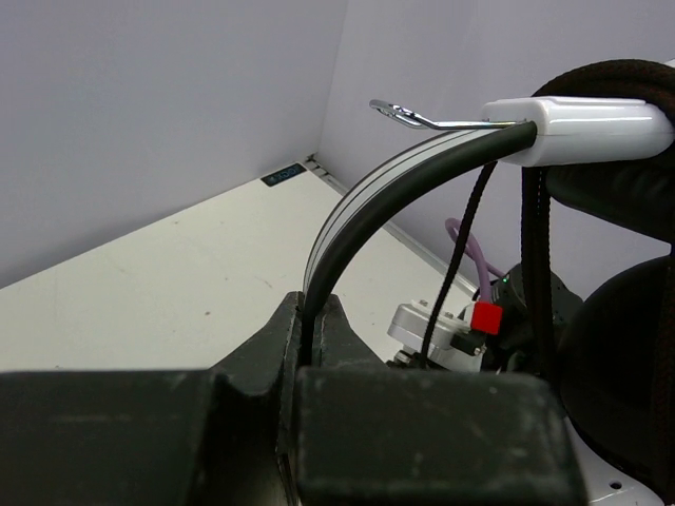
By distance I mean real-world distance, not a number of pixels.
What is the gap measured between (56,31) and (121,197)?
26.3cm

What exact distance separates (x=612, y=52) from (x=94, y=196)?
2.460 feet

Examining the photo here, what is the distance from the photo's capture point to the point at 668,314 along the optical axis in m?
0.130

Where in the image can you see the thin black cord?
[464,242]

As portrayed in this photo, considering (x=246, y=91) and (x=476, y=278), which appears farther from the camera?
(x=476, y=278)

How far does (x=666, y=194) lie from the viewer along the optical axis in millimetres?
112

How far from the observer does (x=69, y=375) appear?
3.4 centimetres

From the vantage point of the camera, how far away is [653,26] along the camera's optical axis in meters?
0.490

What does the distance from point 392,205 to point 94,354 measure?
0.589 meters

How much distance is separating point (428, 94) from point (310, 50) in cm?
23.1

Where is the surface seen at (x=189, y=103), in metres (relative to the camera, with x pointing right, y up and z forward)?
(-0.220, 0.240, 0.645)

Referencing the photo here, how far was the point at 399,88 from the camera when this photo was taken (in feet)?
2.476

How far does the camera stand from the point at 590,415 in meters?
0.172

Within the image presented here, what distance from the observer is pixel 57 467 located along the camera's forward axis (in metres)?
0.030

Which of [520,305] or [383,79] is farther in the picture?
[383,79]

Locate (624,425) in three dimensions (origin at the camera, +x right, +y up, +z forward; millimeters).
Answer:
(116, -66, 161)

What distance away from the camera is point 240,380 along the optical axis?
0.072m

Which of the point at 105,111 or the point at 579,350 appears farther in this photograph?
the point at 105,111
